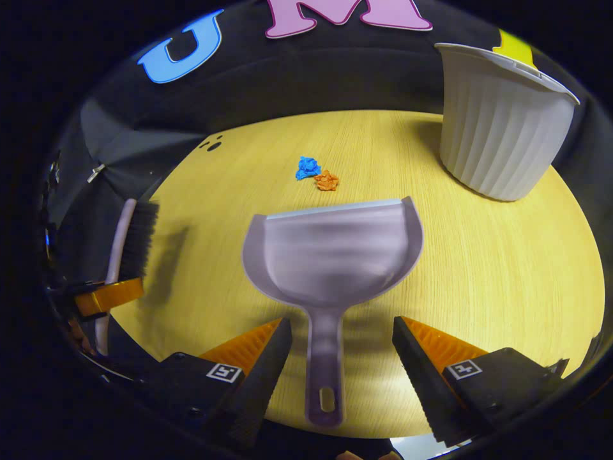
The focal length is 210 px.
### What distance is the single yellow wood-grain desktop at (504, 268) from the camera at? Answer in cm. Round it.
15 centimeters

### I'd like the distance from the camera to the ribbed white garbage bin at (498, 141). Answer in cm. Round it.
13 centimeters

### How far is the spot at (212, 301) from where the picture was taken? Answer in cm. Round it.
24 centimeters

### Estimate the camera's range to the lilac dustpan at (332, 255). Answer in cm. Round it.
22 centimeters

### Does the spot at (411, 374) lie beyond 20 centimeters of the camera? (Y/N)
N

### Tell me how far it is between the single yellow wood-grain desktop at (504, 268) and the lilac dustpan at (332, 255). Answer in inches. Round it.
8 inches

